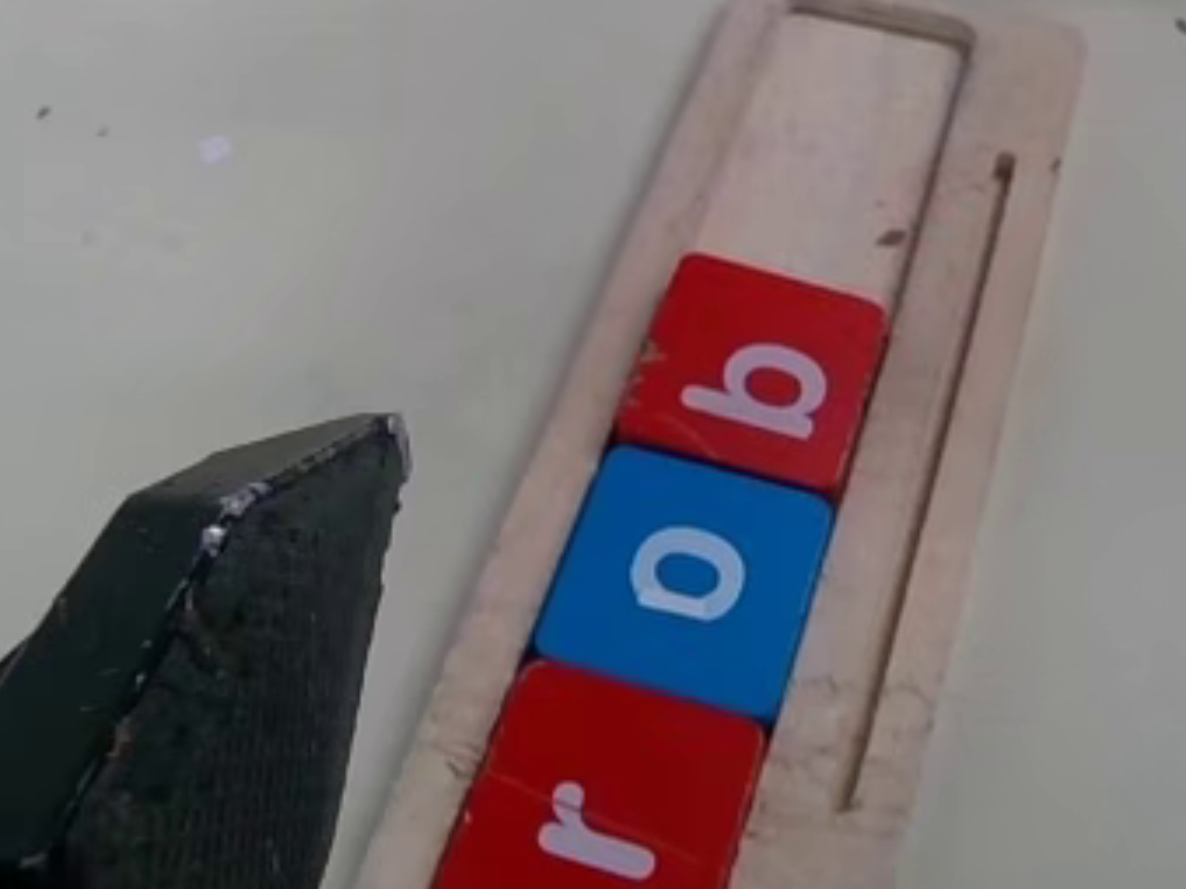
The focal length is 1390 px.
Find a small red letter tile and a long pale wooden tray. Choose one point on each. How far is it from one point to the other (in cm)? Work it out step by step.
Small red letter tile: pixel (593, 848), depth ≈ 15.7 cm
Long pale wooden tray: pixel (865, 141), depth ≈ 22.0 cm
Difference in the image plane ≈ 9.7 cm
Depth difference = 22.0 - 15.7 = 6.3 cm
Total distance = √(difference in the image plane² + depth difference²) = √(9.7² + 6.3²) = 11.6 cm
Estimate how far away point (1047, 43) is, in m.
0.23
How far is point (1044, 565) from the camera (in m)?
0.18
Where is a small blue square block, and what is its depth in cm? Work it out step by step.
Position in the image: (694, 561)
Edge pixels: (567, 543), (806, 612)
Size in the image = √((806 - 567)² + (612 - 543)²) = 249 px
Actual size ≈ 3.2 cm
Depth = focal length × actual size / size in the image = 1390 × 3.2 / 249 = 17.9 cm
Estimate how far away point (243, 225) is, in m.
0.21
